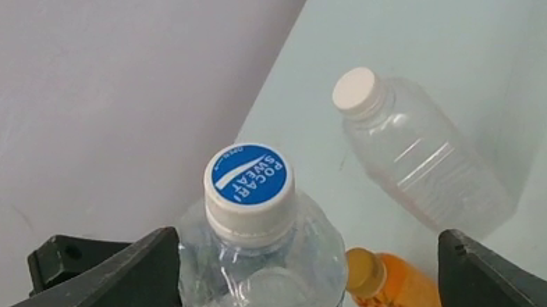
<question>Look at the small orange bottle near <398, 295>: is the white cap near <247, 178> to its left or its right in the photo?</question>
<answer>left</answer>
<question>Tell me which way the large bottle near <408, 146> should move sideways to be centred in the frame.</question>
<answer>left</answer>
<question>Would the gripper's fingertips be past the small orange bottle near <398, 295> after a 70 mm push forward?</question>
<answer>no</answer>
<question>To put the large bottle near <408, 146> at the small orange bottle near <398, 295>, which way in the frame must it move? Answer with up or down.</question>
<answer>down</answer>
